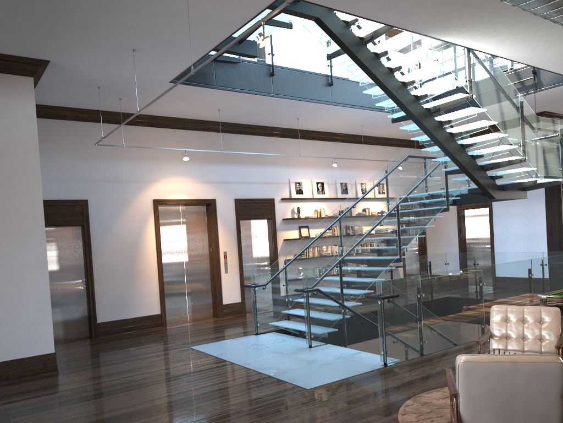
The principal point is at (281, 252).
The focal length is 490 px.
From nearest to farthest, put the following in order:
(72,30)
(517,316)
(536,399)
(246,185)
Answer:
(536,399) → (517,316) → (72,30) → (246,185)

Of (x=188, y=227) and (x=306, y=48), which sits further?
(x=188, y=227)

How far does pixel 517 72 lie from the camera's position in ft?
34.1

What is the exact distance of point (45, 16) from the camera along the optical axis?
5.52m

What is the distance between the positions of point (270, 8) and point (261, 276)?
4.43 m

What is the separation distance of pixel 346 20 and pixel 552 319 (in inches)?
191

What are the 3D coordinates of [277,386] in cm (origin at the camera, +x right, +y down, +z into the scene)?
(-5, 156, 569)

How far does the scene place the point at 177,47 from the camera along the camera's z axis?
21.7 ft

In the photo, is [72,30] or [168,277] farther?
[168,277]

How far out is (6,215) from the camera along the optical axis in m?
6.66

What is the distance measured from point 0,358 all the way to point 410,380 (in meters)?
5.38

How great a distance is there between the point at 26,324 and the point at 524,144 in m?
8.33

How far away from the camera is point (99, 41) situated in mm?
6288

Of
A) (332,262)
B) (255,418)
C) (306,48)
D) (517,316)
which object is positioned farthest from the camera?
(306,48)

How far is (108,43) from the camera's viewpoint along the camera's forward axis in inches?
250

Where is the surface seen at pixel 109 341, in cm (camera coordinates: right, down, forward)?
(-322, 164, 913)

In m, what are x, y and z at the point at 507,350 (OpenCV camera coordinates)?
(2.38, 1.01, 5.12)

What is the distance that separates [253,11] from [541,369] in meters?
4.85

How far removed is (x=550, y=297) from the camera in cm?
583

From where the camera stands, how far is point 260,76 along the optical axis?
9057mm

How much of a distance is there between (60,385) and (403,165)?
27.3 ft

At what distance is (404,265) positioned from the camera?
11.3m

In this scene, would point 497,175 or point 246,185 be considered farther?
point 246,185
